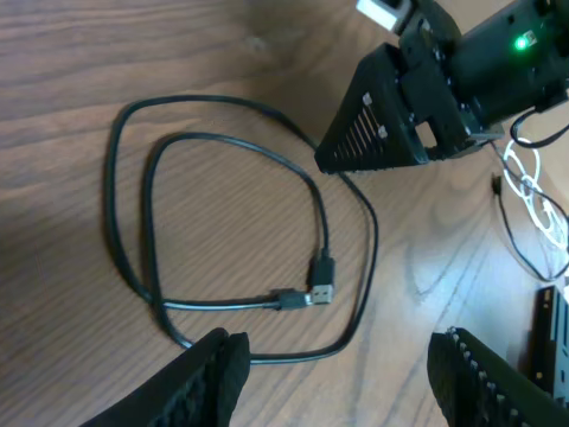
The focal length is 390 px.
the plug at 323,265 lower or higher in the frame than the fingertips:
higher
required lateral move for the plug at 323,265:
left
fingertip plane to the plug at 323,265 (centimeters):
15.7
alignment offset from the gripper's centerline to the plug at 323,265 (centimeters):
1.2 to the left / 7.9 down
